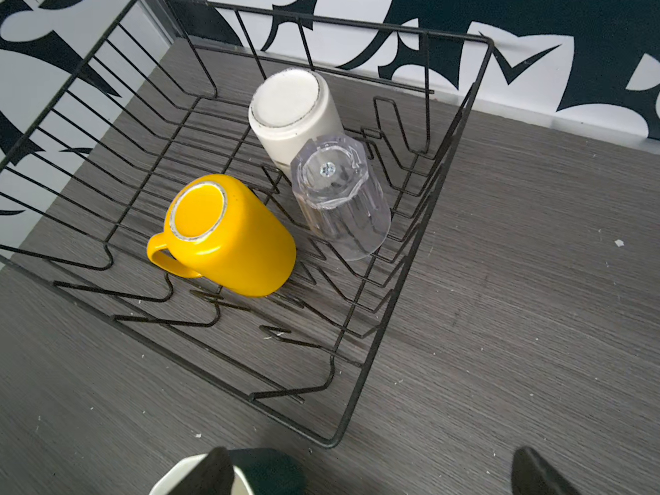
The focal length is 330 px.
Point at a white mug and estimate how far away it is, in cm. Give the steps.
Pixel: (293, 114)
Opposite edges: (260, 140), (328, 87)
Apparent span = √((328 − 260)² + (140 − 87)²) = 86 px
Actual span ≈ 7.7 cm
Distance from the camera = focal length × actual span ÷ apparent span = 330 × 7.7 ÷ 86 = 29.5 cm
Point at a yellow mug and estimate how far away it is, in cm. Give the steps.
Pixel: (227, 240)
Opposite edges: (207, 277), (256, 196)
Apparent span = √((256 − 207)² + (277 − 196)²) = 95 px
Actual span ≈ 7.4 cm
Distance from the camera = focal length × actual span ÷ apparent span = 330 × 7.4 ÷ 95 = 25.7 cm
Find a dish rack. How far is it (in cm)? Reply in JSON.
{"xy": [144, 122], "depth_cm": 51.0}
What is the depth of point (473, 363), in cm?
31.3
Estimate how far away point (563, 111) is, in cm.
40.5
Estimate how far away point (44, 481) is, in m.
0.348
